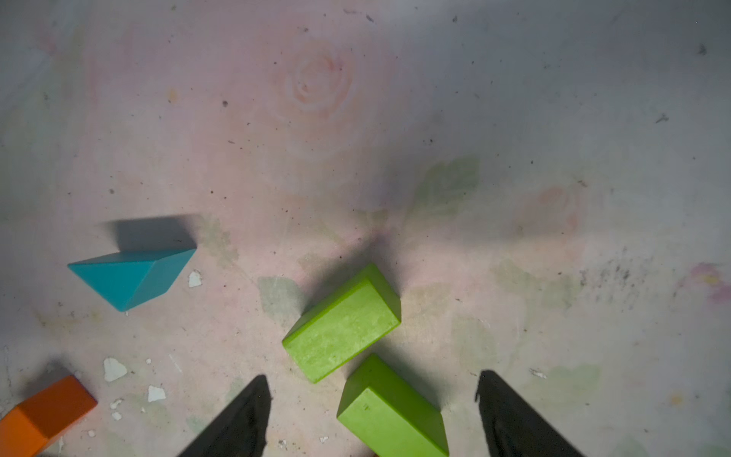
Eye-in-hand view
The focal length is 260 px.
Determine the axial distance between the fingertips and the green brick near (351, 319). Round it.
Answer: 4 centimetres
Is the closest approach of the TCP's axis to the green brick near (351, 319) within 2.8 centimetres?
Answer: yes
From where the fingers are now, what move reaches the teal triangle? Give all three directions. Round it.
Answer: 13 centimetres left, 0 centimetres up, 5 centimetres forward
